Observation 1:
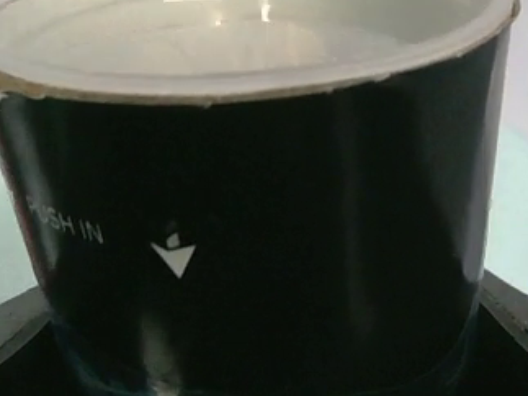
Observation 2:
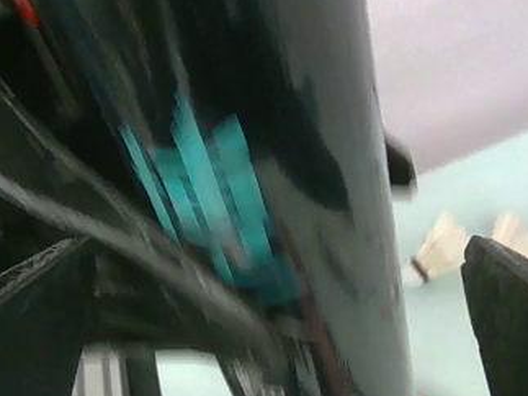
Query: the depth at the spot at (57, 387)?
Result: Depth: 123 millimeters.
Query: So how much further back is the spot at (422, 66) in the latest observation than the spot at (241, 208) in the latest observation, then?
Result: By about 616 millimeters.
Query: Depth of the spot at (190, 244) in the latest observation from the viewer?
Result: 129 millimeters or so.
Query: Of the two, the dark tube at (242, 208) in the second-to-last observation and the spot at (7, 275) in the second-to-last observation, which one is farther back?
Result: It would be the spot at (7, 275) in the second-to-last observation.
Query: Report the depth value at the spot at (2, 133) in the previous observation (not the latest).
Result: The spot at (2, 133) in the previous observation (not the latest) sits about 77 millimeters away.
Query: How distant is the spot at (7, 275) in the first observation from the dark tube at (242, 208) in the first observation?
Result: Somewhere around 347 millimeters.
